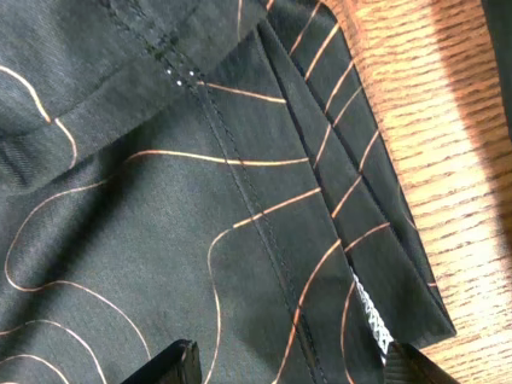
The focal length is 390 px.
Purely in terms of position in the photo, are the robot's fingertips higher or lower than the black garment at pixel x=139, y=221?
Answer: Lower.
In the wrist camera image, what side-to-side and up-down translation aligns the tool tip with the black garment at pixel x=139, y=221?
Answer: 0.040 m left, 0.027 m up.
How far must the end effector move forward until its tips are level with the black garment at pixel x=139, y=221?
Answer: 0.021 m.
